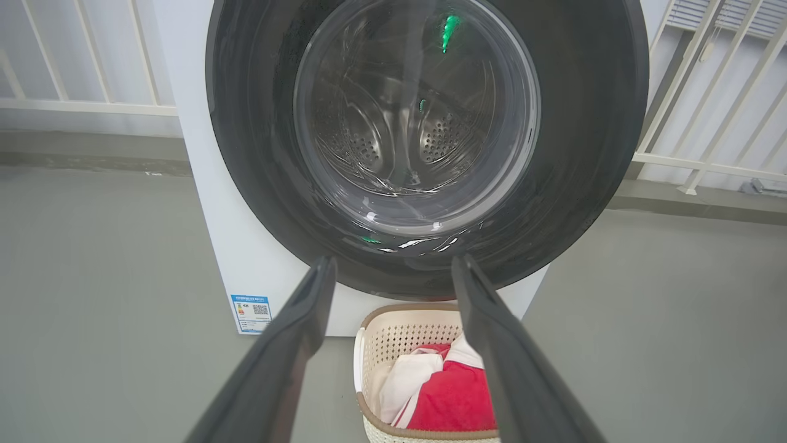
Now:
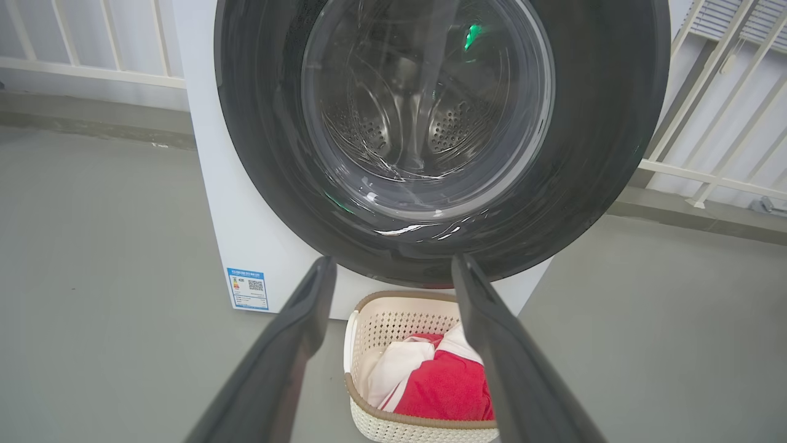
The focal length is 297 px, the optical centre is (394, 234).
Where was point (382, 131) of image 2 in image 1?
[374, 146]
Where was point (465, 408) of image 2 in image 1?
[478, 417]
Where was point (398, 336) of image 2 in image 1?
[406, 348]
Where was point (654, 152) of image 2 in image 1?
[642, 143]
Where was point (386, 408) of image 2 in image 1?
[399, 425]
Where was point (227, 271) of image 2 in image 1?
[231, 297]
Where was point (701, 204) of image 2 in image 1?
[692, 191]
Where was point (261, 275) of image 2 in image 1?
[265, 300]
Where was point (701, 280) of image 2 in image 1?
[699, 266]
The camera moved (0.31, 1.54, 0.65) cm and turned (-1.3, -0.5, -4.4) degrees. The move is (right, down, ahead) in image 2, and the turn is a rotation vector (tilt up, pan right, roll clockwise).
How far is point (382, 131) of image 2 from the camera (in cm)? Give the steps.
Same point in image 1: (374, 146)
Lens distortion: small
Without the rotation = (374, 146) rotated by (1.3, 0.5, 4.4) degrees = (384, 137)
Disparity in y = 137 - 131 = 6 px, too small to triangulate
Depth ≈ 46.3 cm
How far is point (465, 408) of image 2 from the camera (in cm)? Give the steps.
Same point in image 1: (478, 417)
Lens distortion: small
Without the rotation = (478, 417) rotated by (1.3, 0.5, 4.4) degrees = (466, 414)
Disparity in y = 414 - 408 = 6 px, too small to triangulate
Depth ≈ 46.7 cm
